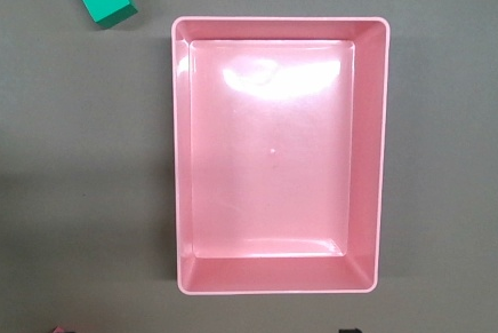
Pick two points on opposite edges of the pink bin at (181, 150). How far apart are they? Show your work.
Actual size: about 32.6 cm
Opposite edges: (280, 18), (280, 292)
Apparent size = 292 - 18 = 274 px
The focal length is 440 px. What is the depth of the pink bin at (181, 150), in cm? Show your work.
Distance from the camera = focal length * actual size / apparent size = 440 * 32.6 / 274 = 52.4 cm
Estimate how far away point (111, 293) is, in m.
0.635
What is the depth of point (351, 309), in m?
0.647
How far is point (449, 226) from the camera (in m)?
0.627
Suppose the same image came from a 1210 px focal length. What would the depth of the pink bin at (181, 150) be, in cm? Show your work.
Distance from the camera = focal length * actual size / apparent size = 1210 * 32.6 / 274 = 144.0 cm
